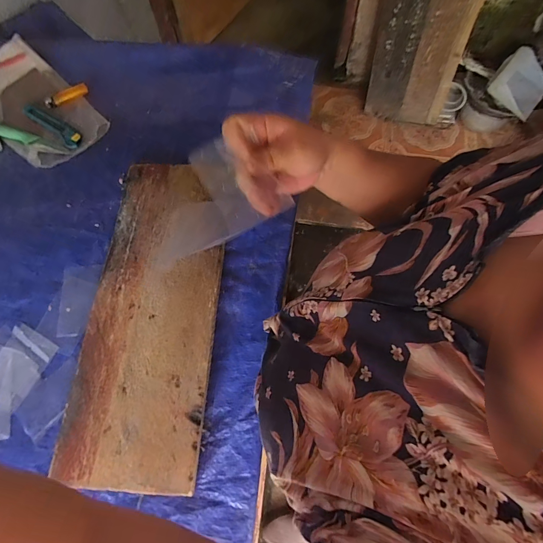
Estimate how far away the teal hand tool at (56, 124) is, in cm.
60.6
